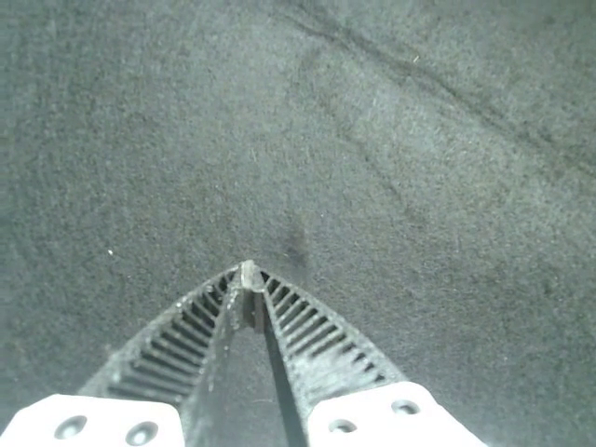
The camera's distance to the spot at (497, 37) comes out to 17.3 centimeters.
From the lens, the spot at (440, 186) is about 15.8 centimeters away.
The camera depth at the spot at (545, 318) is 15.2 centimeters.
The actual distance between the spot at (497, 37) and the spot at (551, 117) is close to 3.9 centimeters.
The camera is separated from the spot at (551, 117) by 16.8 centimeters.
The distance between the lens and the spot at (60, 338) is 13.6 centimeters.
